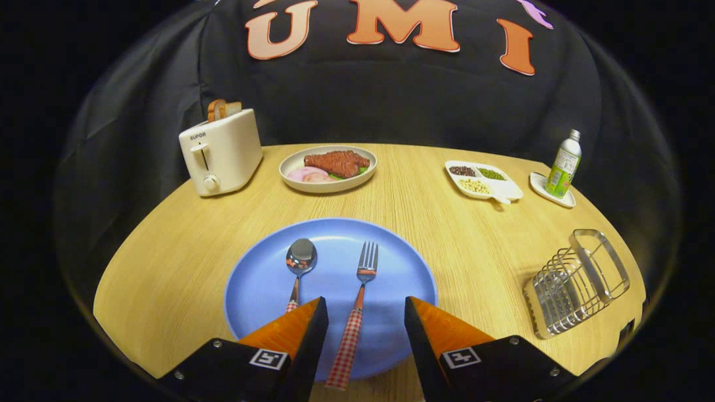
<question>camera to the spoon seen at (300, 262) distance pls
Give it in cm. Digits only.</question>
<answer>21.2</answer>
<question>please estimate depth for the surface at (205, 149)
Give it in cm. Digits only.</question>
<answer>29.7</answer>
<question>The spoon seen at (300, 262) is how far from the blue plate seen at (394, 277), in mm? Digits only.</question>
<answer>100</answer>
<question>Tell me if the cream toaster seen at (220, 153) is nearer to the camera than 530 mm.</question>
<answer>Yes</answer>
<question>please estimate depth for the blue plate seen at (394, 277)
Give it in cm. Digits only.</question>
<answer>20.1</answer>
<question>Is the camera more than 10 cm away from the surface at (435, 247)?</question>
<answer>Yes</answer>
